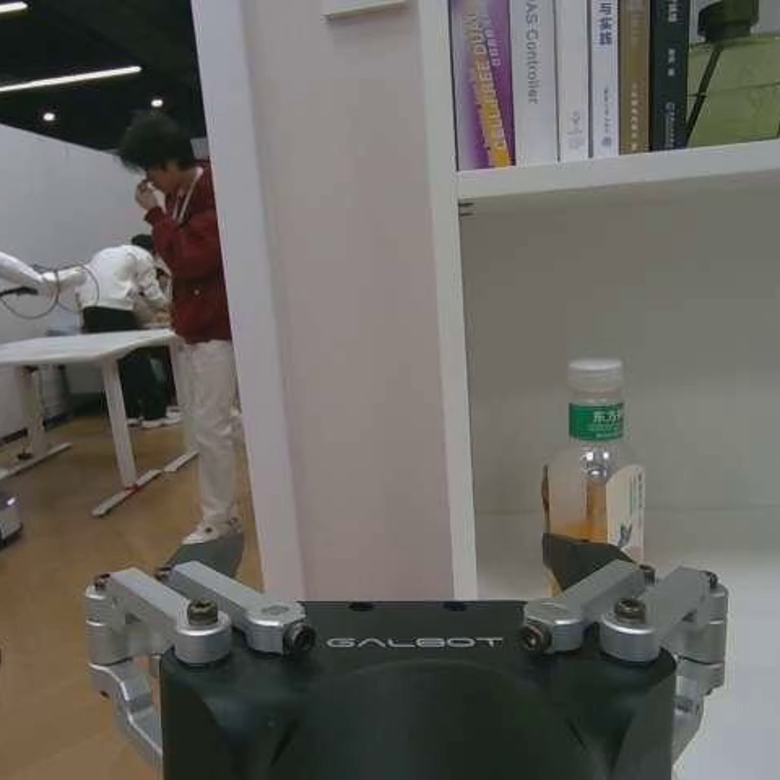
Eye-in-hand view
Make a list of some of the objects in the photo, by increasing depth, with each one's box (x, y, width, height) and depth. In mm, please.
- brown book: [619, 0, 33, 154]; 437 mm
- white book: [590, 0, 31, 158]; 443 mm
- dark green book: [650, 0, 41, 151]; 448 mm
- white book: [510, 0, 49, 166]; 448 mm
- white book: [556, 0, 34, 161]; 454 mm
- purple book: [450, 0, 65, 171]; 461 mm
- plastic tea bottle: [544, 359, 101, 202]; 471 mm

